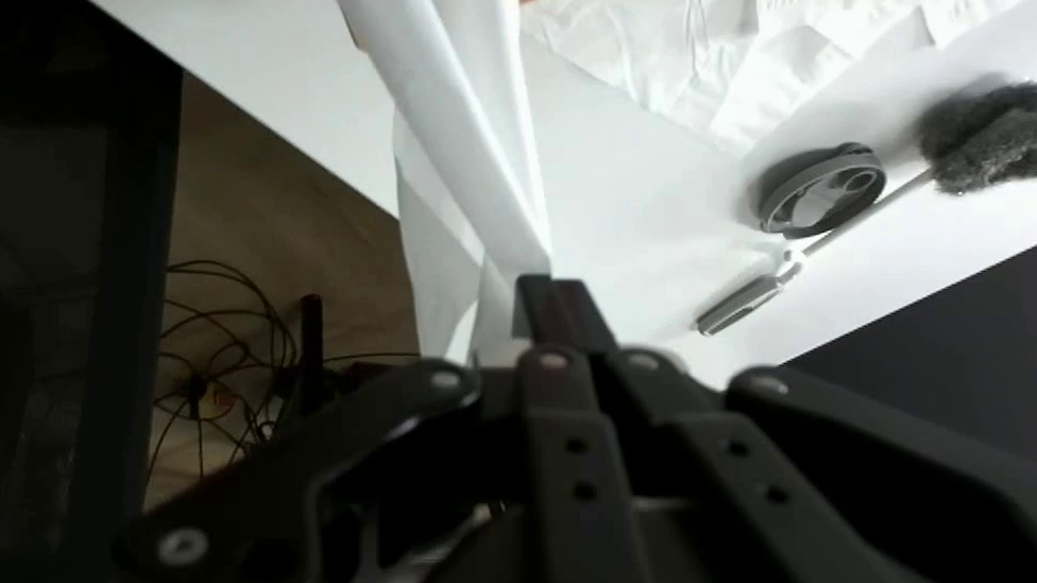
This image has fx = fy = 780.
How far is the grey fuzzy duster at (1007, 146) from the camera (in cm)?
52.0
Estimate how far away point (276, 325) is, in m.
1.857
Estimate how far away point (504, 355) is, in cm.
16.4
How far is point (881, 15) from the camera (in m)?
0.483
